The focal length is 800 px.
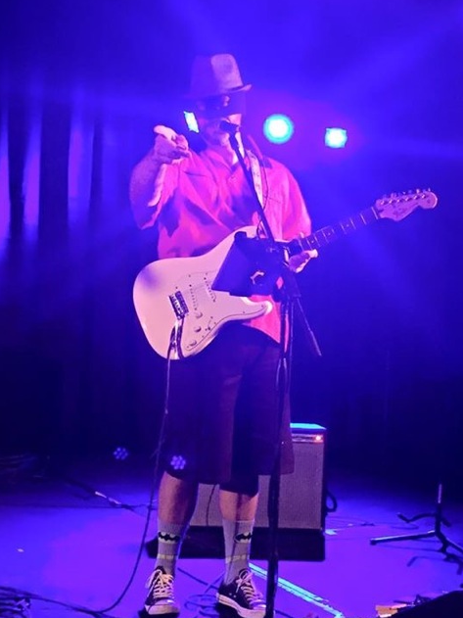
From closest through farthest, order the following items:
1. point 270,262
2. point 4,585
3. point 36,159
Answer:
point 270,262 → point 4,585 → point 36,159

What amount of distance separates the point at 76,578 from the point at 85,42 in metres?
3.54

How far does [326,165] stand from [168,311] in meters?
3.23

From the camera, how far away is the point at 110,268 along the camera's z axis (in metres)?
5.51

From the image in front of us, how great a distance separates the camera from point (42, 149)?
17.4 feet

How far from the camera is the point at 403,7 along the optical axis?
5.25 meters

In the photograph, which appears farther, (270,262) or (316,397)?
(316,397)

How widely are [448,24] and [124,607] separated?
4.33m

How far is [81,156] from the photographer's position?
538 cm

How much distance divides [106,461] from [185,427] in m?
3.05

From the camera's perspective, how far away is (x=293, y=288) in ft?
7.78

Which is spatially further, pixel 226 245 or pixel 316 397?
pixel 316 397

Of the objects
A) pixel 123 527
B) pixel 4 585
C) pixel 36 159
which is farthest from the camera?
pixel 36 159

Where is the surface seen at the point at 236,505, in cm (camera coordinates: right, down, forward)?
(2, 69, 283)

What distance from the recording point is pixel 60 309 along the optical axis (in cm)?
543

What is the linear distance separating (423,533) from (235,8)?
11.3 feet

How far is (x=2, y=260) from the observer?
5292mm

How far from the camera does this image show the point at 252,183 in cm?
237

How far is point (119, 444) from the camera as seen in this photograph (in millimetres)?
5637

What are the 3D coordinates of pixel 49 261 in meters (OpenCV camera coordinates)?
(-1.23, -0.32, 5.39)

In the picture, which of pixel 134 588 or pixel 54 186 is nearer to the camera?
pixel 134 588

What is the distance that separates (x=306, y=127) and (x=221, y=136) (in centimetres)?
215

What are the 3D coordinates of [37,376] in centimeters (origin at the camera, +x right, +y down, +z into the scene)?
(-132, 46, 545)
